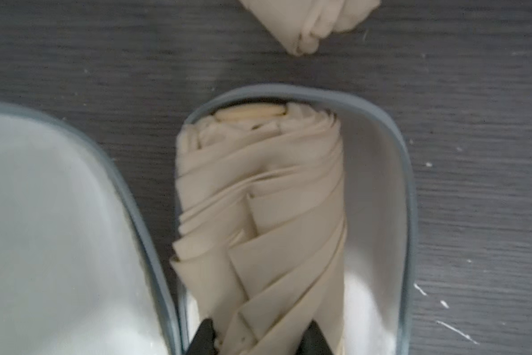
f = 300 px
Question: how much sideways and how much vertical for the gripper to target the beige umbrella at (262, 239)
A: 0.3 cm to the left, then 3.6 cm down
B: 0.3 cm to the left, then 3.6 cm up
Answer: B: 0.3 cm to the left, then 3.6 cm up

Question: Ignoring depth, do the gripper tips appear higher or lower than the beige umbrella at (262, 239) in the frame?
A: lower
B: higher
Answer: A: lower

